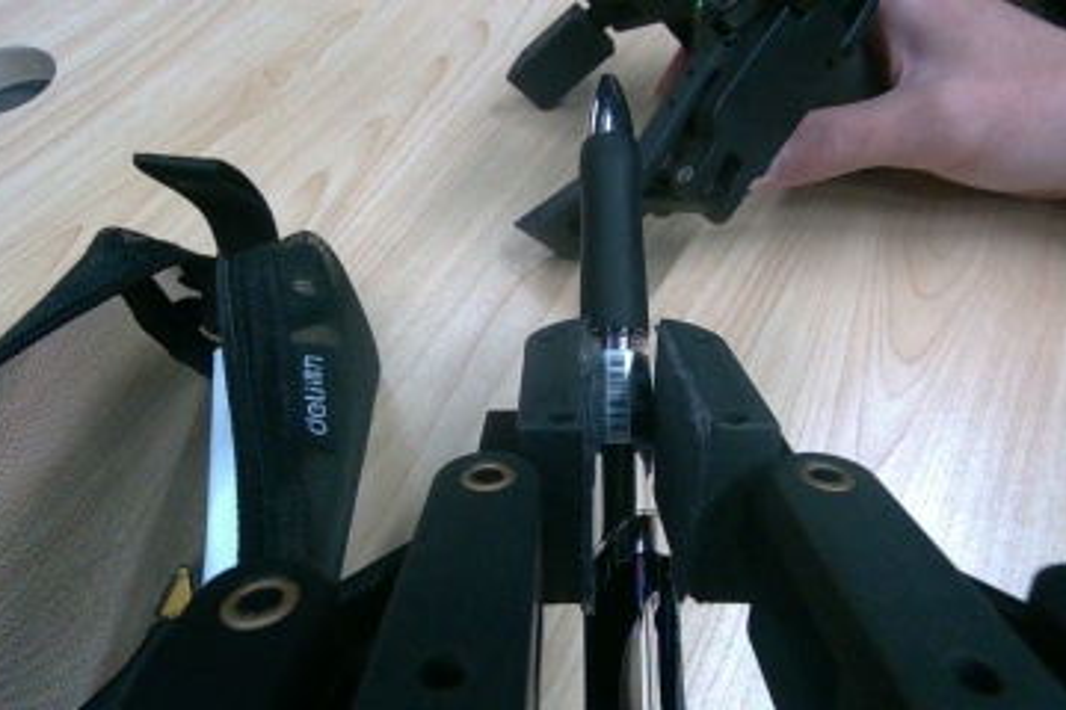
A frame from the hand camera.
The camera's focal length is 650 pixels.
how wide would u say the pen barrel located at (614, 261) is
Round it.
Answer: ~1 cm
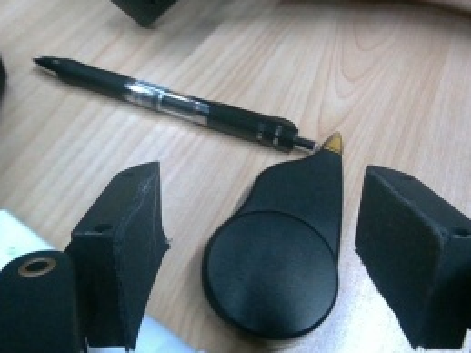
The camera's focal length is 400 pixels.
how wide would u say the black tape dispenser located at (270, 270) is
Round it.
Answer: ~5 cm
